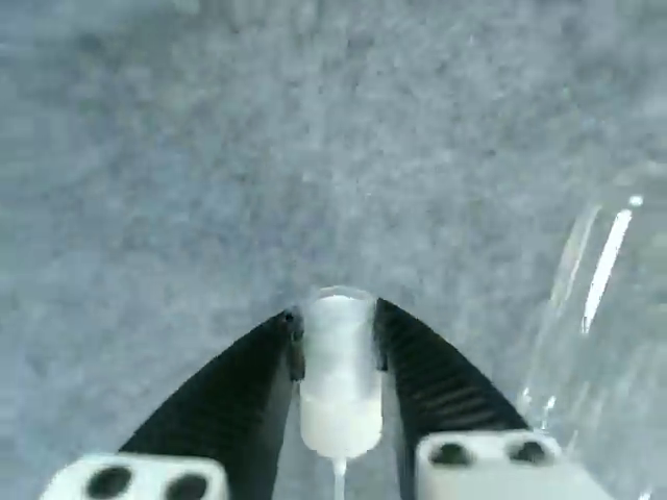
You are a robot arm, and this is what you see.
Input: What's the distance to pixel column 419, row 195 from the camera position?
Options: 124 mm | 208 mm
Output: 124 mm
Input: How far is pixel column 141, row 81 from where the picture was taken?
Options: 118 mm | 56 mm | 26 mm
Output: 118 mm
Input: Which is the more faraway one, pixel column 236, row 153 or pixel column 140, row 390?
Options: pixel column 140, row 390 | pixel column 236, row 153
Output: pixel column 140, row 390
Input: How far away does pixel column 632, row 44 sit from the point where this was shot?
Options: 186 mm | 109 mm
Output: 109 mm
